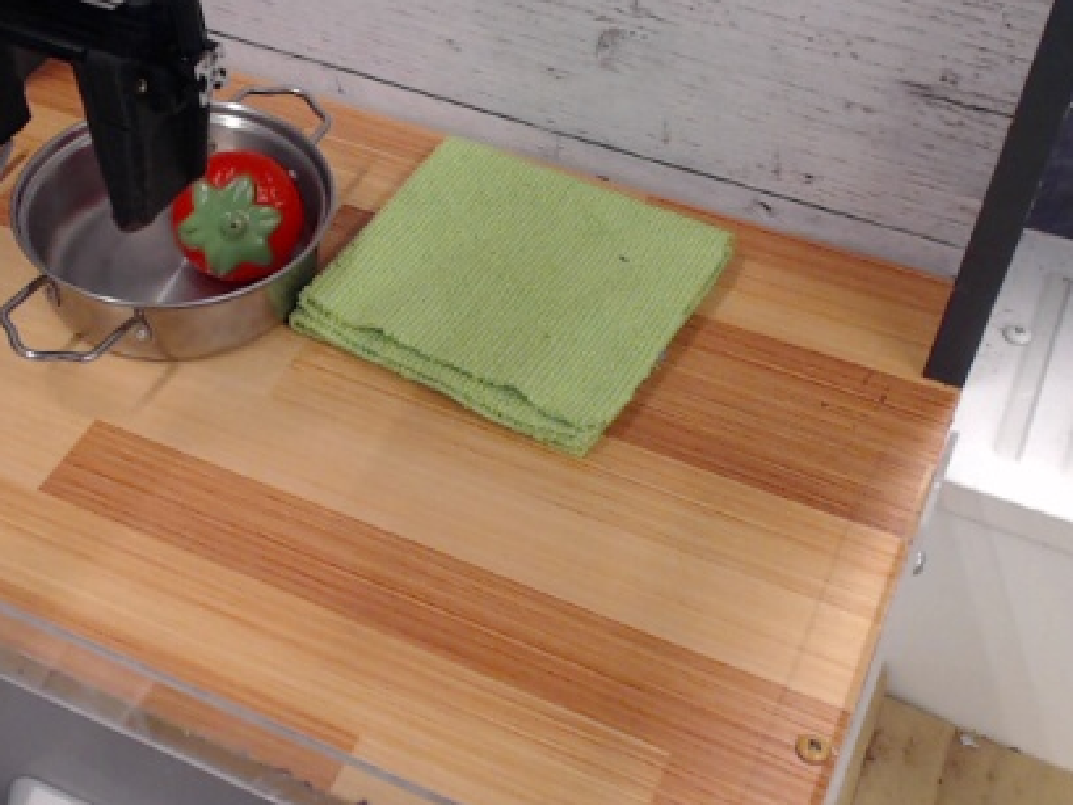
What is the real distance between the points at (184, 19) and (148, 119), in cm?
2.4
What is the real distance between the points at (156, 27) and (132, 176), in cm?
3.5
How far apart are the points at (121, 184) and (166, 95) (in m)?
0.026
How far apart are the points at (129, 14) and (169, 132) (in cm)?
3.7
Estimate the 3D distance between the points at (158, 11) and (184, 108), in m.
0.034
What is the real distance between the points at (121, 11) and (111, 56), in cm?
1.1
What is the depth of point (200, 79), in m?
0.333
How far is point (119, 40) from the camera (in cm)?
33.0
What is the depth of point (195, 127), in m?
0.363
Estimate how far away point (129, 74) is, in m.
0.329
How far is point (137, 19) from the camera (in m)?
0.329
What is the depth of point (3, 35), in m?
0.358
